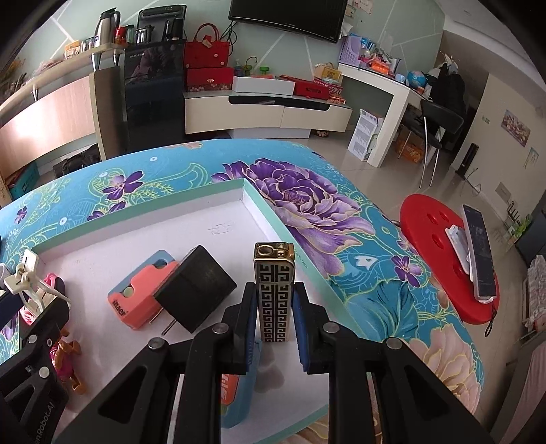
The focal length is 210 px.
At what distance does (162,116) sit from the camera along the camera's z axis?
91.0 cm

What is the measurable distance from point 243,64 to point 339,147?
3.392 ft

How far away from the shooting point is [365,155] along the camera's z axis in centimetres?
147.4

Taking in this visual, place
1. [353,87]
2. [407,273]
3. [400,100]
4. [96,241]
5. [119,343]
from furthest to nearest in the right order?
[353,87]
[400,100]
[407,273]
[96,241]
[119,343]

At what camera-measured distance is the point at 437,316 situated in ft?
0.56

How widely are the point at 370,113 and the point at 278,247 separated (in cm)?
166.7

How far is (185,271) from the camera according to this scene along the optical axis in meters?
0.13

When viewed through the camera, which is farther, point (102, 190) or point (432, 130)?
point (432, 130)

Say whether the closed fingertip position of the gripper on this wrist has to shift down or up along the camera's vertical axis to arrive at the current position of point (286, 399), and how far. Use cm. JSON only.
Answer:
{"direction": "down", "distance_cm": 8.3}

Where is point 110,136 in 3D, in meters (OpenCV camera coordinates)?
(-0.828, -0.506, 0.747)

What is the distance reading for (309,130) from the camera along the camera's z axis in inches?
59.59

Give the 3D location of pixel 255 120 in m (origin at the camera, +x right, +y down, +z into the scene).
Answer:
(-0.110, -0.744, 1.213)

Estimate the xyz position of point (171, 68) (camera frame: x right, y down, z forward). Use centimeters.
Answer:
(-51.2, -84.9, 72.4)

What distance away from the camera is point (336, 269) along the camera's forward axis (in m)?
0.20

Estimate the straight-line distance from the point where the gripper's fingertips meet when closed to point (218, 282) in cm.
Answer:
4.2

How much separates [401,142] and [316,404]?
2510 mm

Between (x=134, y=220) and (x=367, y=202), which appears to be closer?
(x=134, y=220)

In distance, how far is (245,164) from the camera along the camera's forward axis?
304mm

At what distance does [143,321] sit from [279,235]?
14.4 cm

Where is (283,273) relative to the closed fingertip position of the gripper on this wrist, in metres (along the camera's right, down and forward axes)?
(0.004, -0.017, -0.027)

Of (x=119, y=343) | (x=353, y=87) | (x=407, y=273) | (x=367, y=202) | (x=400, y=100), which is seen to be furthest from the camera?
(x=353, y=87)

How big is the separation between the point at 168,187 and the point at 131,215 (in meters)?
0.08

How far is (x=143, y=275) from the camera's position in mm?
146

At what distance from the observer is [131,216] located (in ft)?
0.62

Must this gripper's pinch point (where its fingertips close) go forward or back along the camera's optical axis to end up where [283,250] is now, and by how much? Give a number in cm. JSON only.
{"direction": "back", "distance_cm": 2.5}

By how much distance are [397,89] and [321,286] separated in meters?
1.66

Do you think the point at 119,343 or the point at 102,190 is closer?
the point at 119,343
